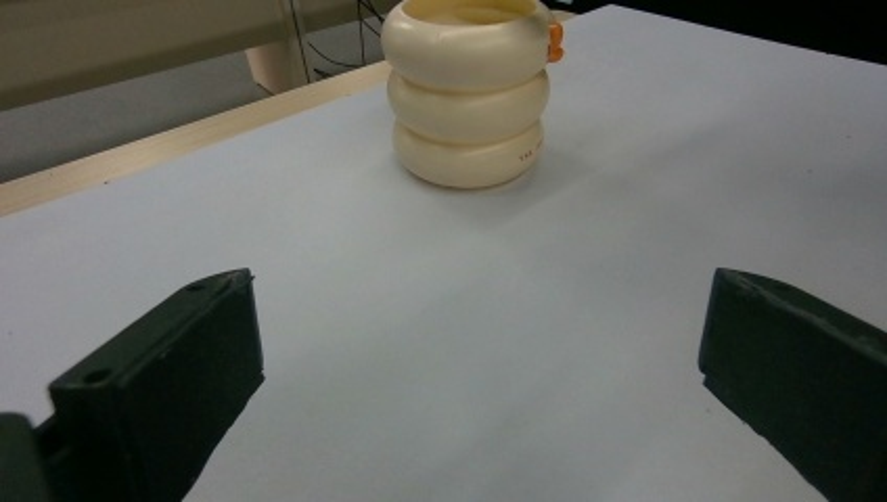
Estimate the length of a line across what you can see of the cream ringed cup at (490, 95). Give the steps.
Physical span ≈ 9.7 cm
Edge pixels: (388, 95), (549, 95)
Span in the image = 549 - 388 = 161 px
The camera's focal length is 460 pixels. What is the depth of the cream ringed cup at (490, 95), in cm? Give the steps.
Distance from the camera = focal length * physical span / span in the image = 460 * 9.7 / 161 = 27.7 cm
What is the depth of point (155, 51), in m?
1.363
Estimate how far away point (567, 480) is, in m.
0.169
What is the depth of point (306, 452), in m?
0.177
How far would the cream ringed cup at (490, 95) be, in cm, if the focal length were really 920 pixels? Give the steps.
Distance from the camera = focal length * physical span / span in the image = 920 * 9.7 / 161 = 55.4 cm
